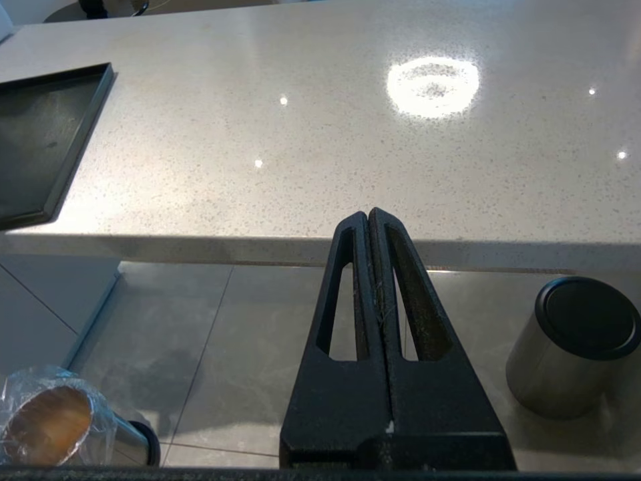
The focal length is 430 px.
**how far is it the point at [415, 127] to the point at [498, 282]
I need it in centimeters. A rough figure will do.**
93 centimeters

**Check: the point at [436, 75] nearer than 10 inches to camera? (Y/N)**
N

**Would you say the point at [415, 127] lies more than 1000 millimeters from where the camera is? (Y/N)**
N

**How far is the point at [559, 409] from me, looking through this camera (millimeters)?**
983 millimeters

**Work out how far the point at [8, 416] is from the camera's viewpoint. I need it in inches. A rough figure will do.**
35 inches

